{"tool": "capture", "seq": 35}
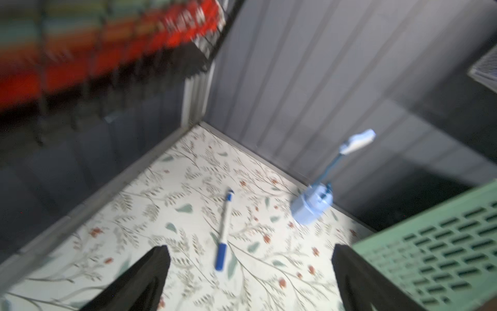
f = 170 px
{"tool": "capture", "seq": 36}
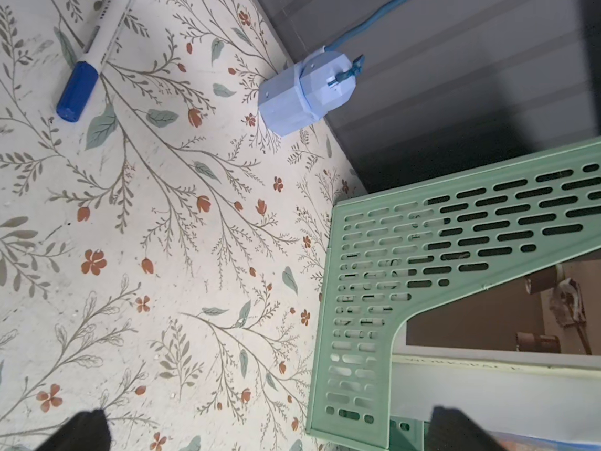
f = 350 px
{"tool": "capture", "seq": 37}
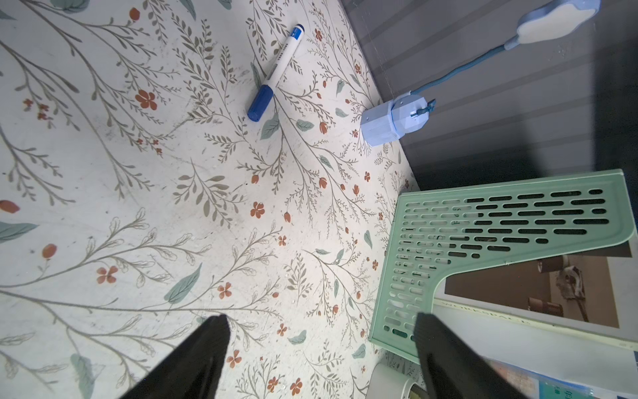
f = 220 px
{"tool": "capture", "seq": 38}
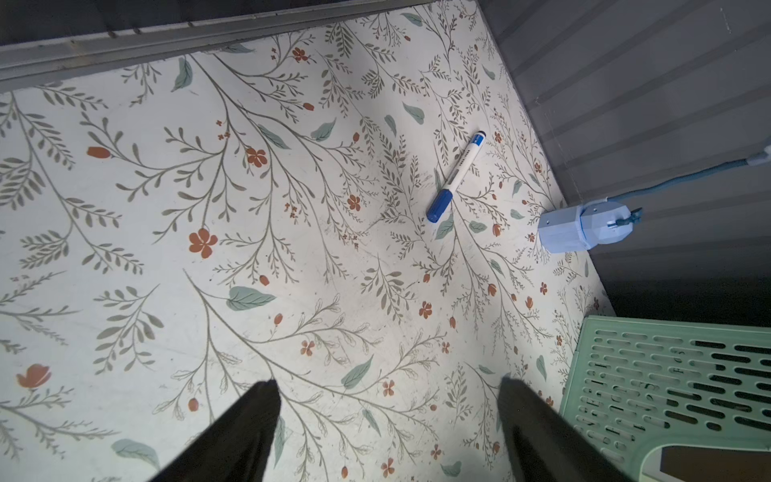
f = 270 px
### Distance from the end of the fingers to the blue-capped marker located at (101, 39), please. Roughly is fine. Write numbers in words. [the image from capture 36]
Two hundred fifty-nine millimetres

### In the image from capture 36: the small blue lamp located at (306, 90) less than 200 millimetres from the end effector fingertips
No

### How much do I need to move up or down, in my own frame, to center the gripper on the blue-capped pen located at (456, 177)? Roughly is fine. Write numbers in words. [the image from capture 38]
Eight millimetres up

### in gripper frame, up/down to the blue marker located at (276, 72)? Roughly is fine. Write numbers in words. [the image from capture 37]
Ninety-three millimetres up

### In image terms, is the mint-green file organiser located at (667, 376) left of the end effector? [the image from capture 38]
No

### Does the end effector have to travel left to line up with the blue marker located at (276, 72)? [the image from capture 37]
Yes

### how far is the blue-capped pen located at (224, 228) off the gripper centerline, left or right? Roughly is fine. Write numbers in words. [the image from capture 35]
Forty-three millimetres to the left

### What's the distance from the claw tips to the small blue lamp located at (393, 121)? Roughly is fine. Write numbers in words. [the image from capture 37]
Three hundred twenty-two millimetres

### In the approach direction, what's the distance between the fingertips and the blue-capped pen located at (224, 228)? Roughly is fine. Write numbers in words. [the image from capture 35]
One hundred seventy millimetres

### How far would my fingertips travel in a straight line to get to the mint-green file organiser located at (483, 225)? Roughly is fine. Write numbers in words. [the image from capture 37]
Three hundred thirty-one millimetres

